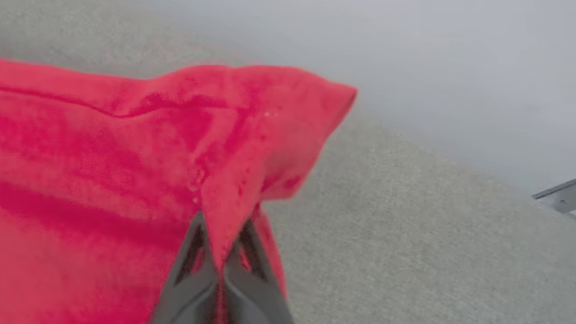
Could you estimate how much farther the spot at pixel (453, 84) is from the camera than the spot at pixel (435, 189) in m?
0.120 m
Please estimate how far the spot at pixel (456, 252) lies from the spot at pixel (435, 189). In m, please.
0.047 m
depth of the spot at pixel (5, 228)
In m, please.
0.212 m
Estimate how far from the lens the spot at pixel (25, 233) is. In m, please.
0.213 m
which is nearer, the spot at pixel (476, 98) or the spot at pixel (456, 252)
the spot at pixel (456, 252)
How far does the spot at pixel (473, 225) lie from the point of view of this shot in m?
0.331 m
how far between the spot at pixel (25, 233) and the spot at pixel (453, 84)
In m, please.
0.420 m
